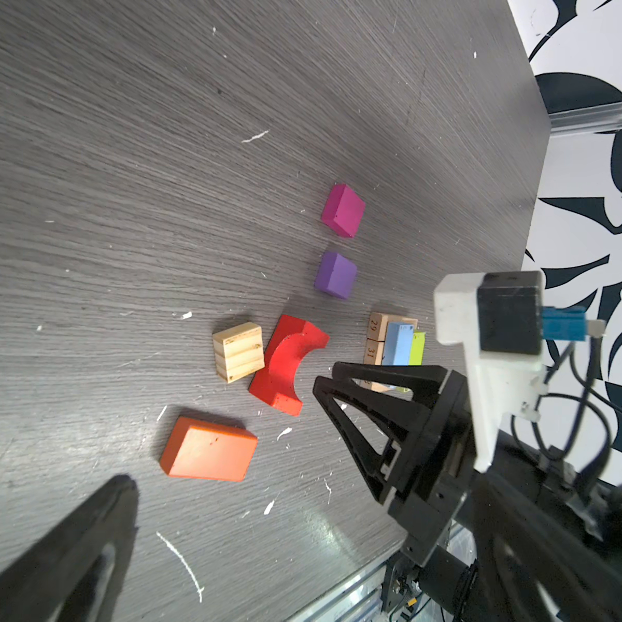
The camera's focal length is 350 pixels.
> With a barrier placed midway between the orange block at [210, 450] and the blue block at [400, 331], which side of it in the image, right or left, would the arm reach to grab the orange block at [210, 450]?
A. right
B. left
B. left
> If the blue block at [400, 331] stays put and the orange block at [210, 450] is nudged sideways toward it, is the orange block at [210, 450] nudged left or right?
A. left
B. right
B. right
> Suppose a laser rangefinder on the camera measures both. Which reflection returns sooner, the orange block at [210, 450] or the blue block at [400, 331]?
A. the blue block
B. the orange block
B. the orange block
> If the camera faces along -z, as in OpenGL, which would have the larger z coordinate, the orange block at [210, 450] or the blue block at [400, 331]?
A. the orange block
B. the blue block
A. the orange block
